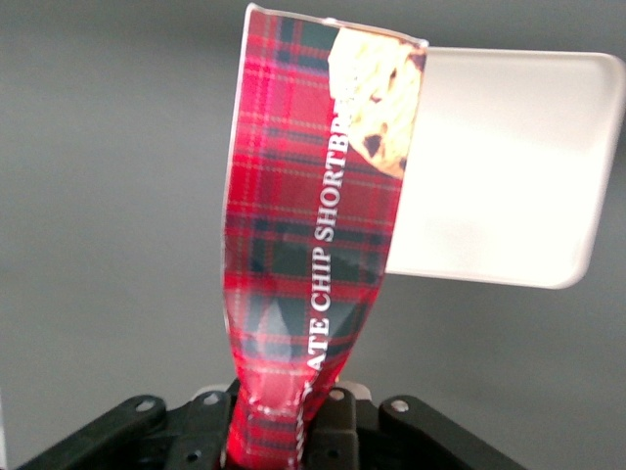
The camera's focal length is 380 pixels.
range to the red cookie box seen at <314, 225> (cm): 9.5
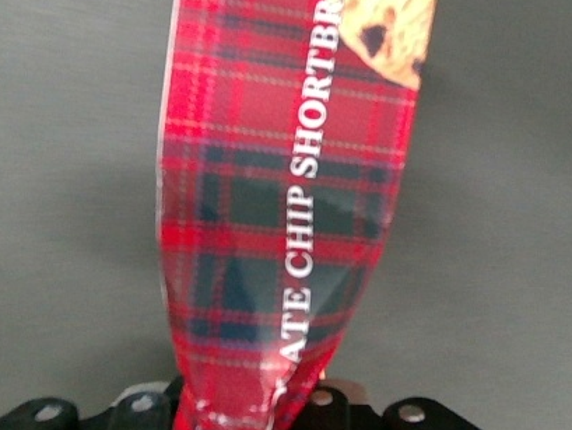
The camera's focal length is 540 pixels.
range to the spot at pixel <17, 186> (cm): 16.9
